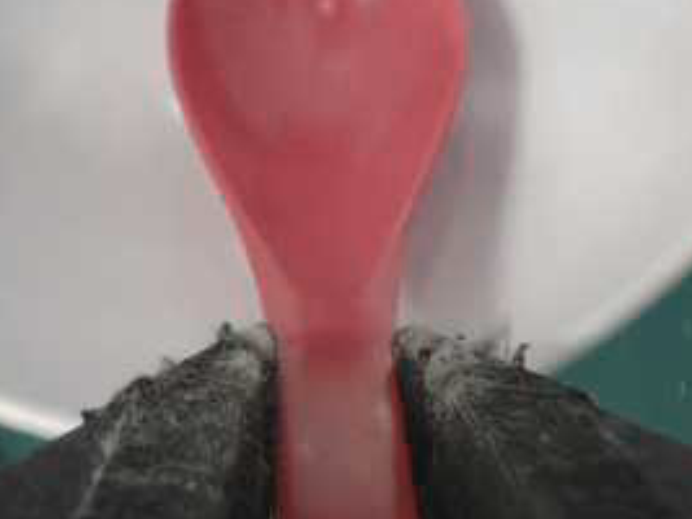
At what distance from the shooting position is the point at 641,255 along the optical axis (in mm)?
183

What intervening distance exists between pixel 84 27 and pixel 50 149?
0.021 meters

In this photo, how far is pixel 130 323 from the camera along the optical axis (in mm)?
209

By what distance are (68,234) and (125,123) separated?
2.1 cm

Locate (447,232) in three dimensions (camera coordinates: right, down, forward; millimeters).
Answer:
(12, -3, 206)

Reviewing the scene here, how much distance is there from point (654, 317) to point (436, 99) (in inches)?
2.80

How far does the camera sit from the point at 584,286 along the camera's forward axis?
0.186 m

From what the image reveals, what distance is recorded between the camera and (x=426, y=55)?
19.9 cm

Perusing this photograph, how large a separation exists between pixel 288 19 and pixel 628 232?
4.8 centimetres

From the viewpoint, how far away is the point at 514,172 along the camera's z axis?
0.208 m

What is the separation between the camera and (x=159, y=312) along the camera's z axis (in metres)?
0.211

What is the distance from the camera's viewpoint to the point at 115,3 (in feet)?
0.790

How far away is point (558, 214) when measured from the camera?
198mm

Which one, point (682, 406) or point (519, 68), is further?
point (682, 406)

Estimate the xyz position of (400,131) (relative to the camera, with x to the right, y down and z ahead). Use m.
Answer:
(0.006, -0.015, 0.193)

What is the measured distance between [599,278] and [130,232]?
67 mm

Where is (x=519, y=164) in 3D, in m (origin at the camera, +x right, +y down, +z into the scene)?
(0.021, -0.012, 0.208)

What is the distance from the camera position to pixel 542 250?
0.195m

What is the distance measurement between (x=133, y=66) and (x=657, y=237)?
87 mm
